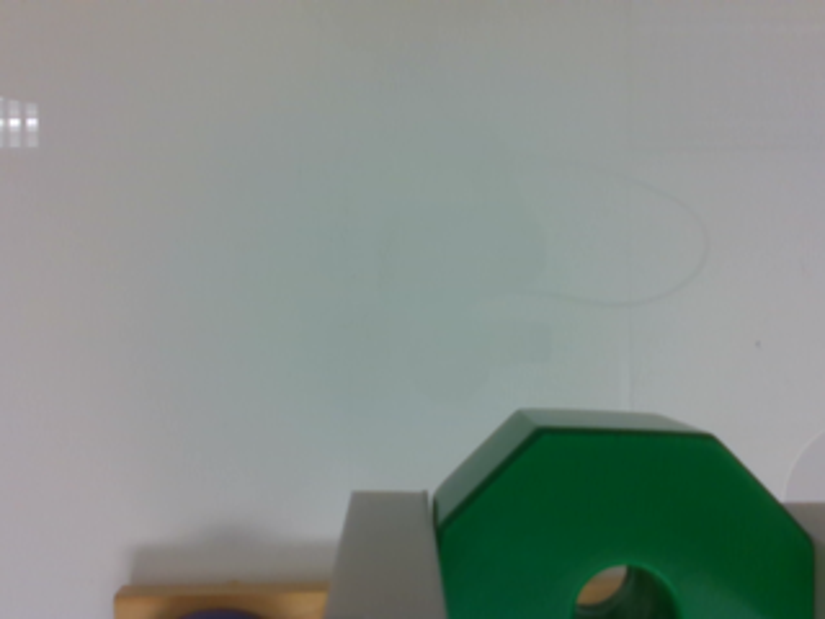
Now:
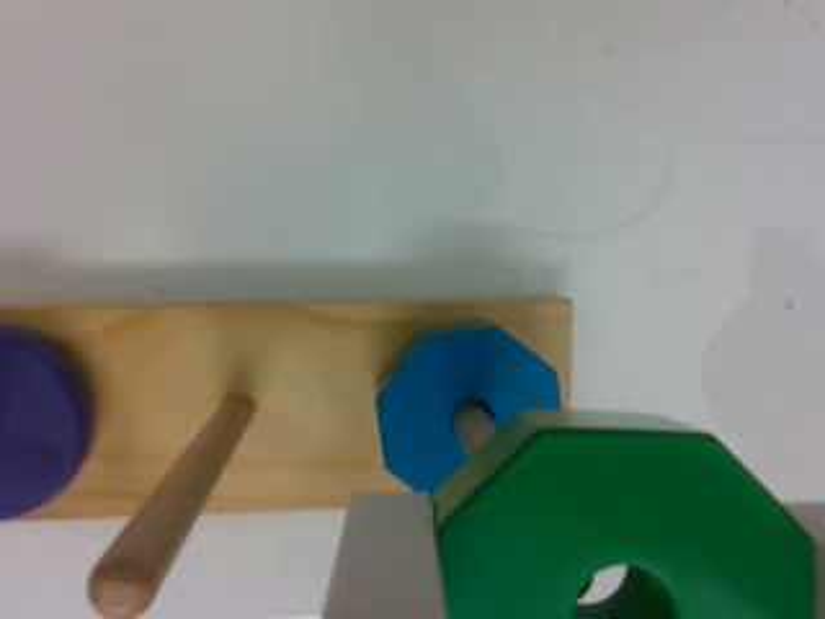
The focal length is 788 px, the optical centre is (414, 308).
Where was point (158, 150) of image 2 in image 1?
[357, 444]
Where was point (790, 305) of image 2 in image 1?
out of view
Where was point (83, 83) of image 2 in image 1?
[296, 389]
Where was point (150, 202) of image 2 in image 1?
[349, 489]
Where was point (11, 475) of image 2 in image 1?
out of view
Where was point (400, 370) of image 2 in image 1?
out of view
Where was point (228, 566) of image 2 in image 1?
out of view
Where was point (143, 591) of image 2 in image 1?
out of view
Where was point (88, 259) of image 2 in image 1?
[295, 540]
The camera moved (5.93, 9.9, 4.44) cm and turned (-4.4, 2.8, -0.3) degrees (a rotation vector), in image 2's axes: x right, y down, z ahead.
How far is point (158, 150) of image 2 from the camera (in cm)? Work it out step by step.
Match in image 1: (357, 444)
Lens distortion: small
Corrected for the turn = (357, 444) rotated by (4.4, -2.8, 0.3) degrees = (318, 382)
Shift in y = 382 - 150 = 232 px
Pixels from centre = 382 - 308 = 74 px
Depth = (focal length * move down - pixels from centre * move ahead) / shift = (788 * 9.9 - 74 * 4.44) / 232 = (7801.2 - 328.56) / 232 = 7472.64 / 232 = 32.2 cm
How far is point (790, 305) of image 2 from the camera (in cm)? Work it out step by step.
Match in image 1: out of view, so can't triangulate
Depth: about 34.5 cm
